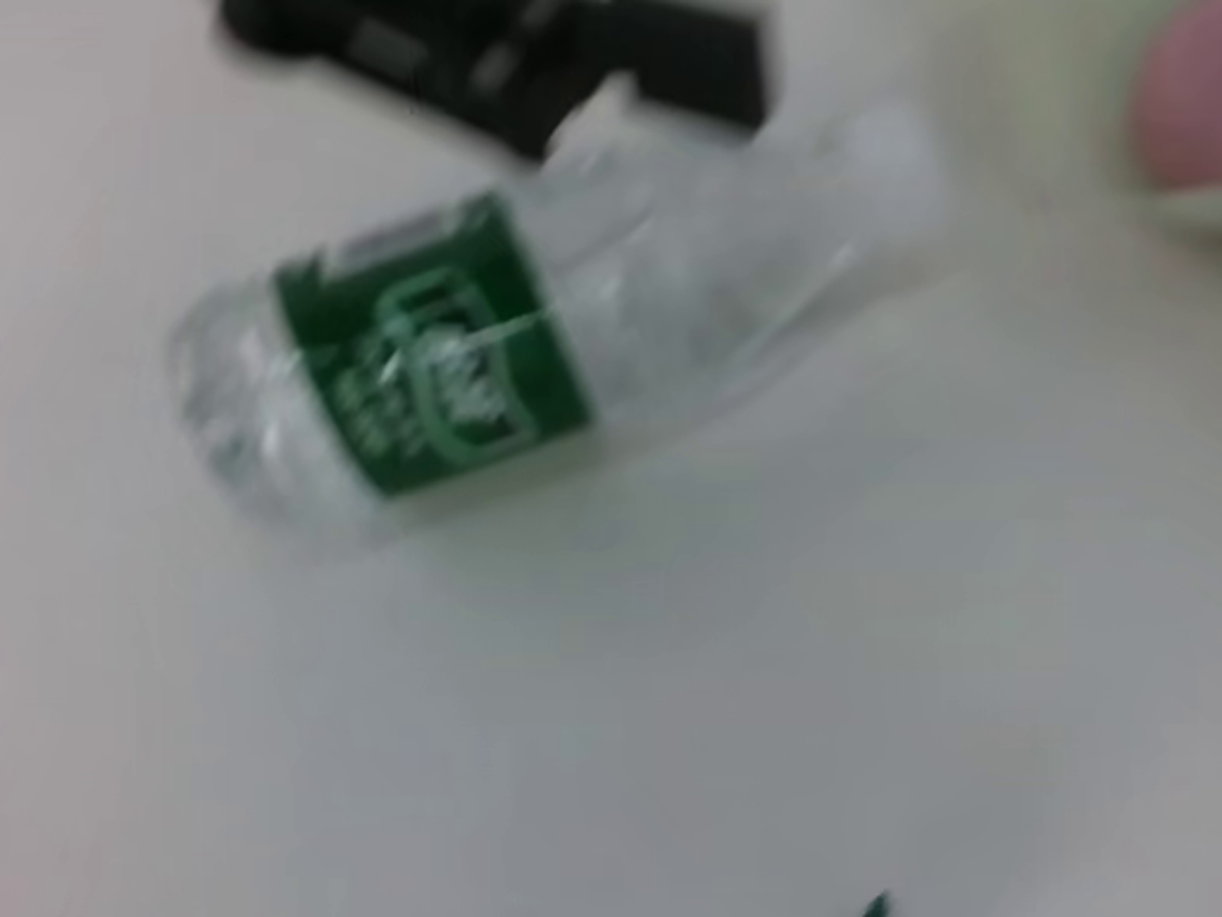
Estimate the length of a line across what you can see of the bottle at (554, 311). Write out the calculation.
True span ≈ 17.3 cm
Edges: (199, 439), (938, 174)
Apparent span = sqrt((938 - 199)^2 + (439 - 174)^2) = 785 px
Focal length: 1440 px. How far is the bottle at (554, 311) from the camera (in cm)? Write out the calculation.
Depth = focal length * true span / apparent span = 1440 * 17.3 / 785 = 31.7 cm
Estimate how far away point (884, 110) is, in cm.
33.2
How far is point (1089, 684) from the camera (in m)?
0.306
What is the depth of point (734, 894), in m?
0.297
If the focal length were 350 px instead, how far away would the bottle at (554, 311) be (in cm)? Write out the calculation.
Depth = focal length * true span / apparent span = 350 * 17.3 / 785 = 7.7 cm
